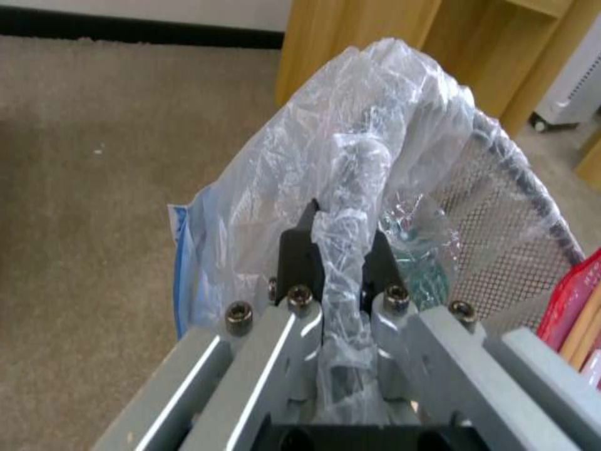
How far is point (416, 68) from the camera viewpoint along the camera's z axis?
0.452 feet

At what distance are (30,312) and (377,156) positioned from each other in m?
0.504

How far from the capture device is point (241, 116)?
80.6 centimetres

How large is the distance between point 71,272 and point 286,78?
0.598 m

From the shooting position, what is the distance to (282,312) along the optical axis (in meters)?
0.083

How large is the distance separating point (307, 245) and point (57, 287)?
48.4cm

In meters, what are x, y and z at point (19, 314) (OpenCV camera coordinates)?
(-0.375, 0.090, 0.402)

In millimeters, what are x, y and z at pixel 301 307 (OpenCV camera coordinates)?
(0, 18, 88)

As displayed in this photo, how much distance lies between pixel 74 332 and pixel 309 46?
24.85 inches

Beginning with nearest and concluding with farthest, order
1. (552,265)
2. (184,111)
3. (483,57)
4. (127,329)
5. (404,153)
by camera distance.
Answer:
(404,153)
(552,265)
(127,329)
(184,111)
(483,57)

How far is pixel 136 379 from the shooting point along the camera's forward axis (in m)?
0.402

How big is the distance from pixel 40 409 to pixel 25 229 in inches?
8.99

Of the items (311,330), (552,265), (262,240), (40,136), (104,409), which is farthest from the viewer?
(40,136)

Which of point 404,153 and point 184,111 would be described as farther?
point 184,111

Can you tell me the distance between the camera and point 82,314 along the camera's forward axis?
1.394 feet

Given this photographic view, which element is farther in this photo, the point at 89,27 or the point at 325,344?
the point at 89,27

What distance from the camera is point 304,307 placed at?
8.8 centimetres

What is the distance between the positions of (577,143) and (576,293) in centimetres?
183.1

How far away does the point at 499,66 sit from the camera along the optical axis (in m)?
0.890

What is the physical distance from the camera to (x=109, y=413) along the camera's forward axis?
37.3 centimetres

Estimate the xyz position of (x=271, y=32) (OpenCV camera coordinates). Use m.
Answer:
(-0.101, -0.499, 1.054)

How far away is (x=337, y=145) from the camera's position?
4.38 inches

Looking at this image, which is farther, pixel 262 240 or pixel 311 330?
pixel 262 240
